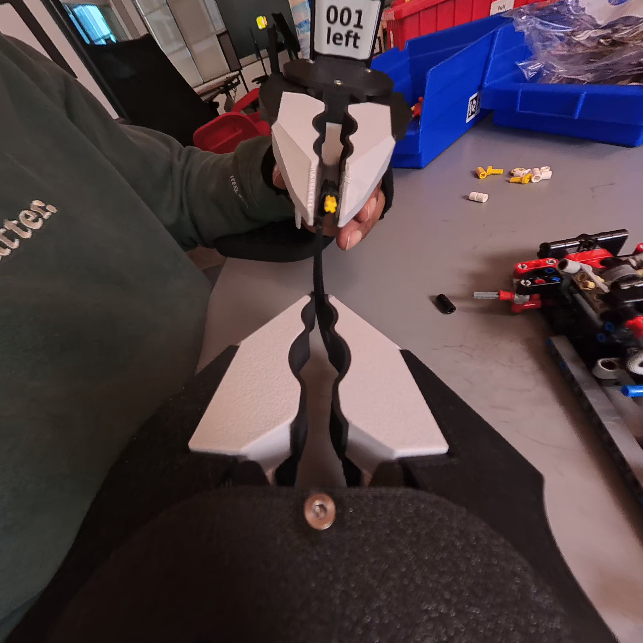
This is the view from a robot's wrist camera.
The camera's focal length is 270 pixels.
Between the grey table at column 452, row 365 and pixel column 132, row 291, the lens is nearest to the grey table at column 452, row 365.
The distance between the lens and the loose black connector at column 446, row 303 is 20.1 cm.
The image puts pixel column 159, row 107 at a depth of 86.9 cm.
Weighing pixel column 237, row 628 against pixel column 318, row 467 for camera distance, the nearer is pixel column 237, row 628.
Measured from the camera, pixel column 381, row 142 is 13.3 cm away.
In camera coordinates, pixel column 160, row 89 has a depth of 89.4 cm.
